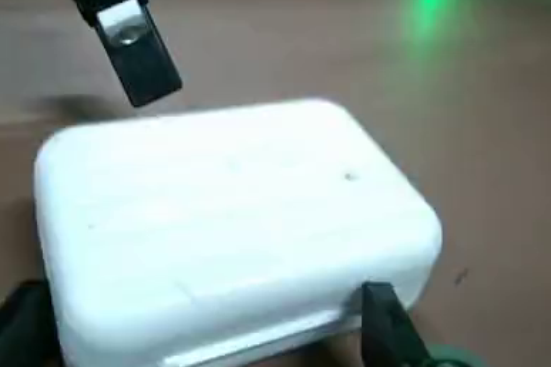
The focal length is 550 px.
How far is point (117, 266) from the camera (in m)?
0.125
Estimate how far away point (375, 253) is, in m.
0.140
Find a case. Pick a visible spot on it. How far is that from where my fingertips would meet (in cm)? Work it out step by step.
Where the fingertips would meet: at (209, 292), depth ≈ 15.6 cm
Case: at (212, 241), depth ≈ 13.4 cm
Ahead = object depth - fingertip depth = 13.4 - 15.6 = -2.2 cm
Right of the fingertips ≈ 0.2 cm
Down from the fingertips ≈ -2.0 cm
Straight-line distance = sqrt(ahead^2 + right^2 + down^2) = sqrt((-2.2)^2 + 0.2^2 + (-2.0)^2) = 3.0 cm
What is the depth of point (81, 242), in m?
0.129
